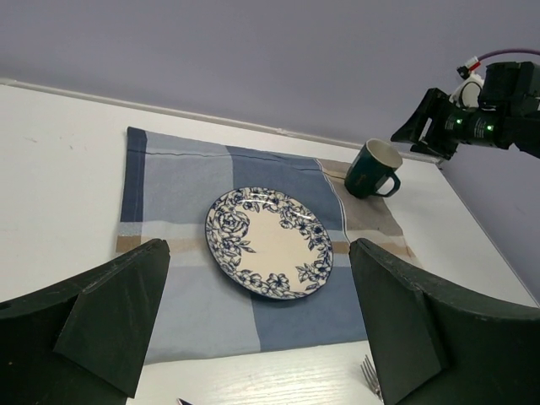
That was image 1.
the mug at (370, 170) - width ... 0.109 m
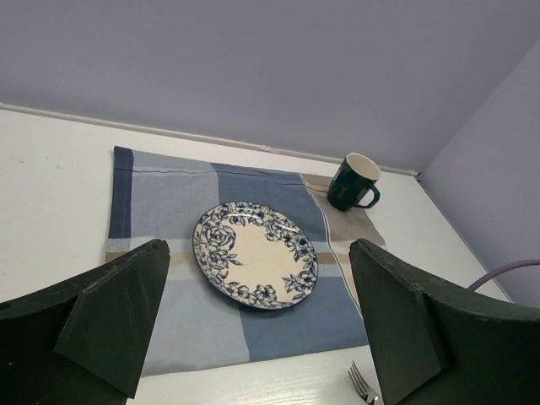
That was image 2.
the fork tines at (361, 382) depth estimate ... 0.460 m
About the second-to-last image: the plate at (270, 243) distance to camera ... 0.536 m
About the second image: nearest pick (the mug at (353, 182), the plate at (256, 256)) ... the plate
